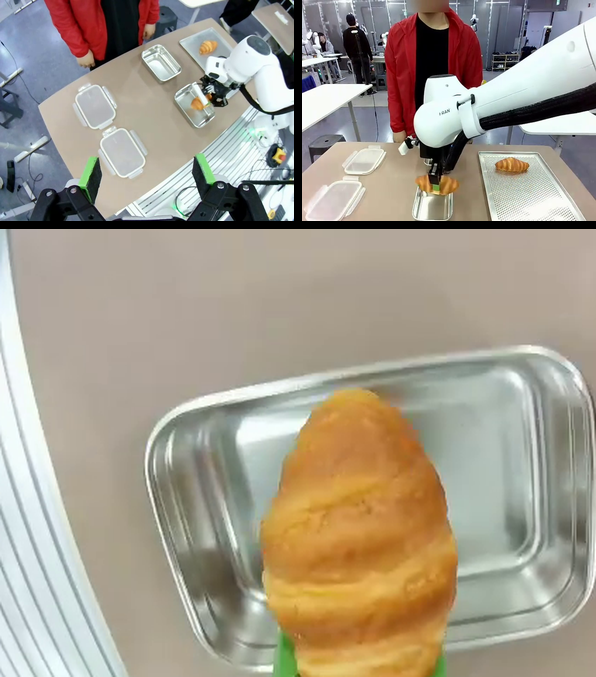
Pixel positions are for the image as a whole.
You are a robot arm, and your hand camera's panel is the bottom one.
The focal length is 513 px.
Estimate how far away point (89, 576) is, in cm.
28.2
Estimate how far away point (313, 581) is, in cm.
10.9
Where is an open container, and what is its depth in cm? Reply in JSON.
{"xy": [524, 441], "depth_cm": 24.2}
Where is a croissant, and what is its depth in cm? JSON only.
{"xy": [358, 569], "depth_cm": 10.6}
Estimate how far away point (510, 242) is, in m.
0.215
